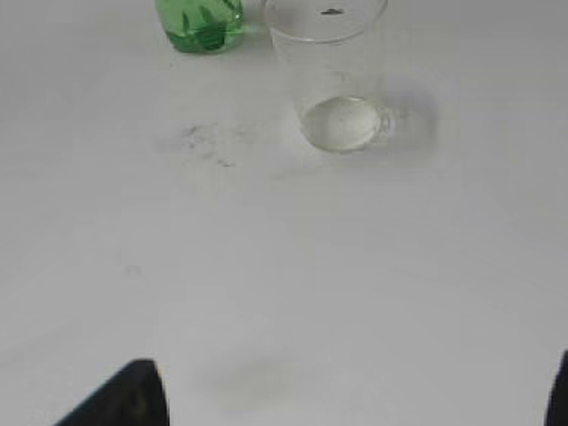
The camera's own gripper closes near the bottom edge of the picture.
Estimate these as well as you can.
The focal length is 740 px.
the cup at (324, 9) forward separation from the jaw tips along the gripper's axis - 382 millimeters
lateral gap from the jaws to the cup at (324, 9) - left by 14 millimeters
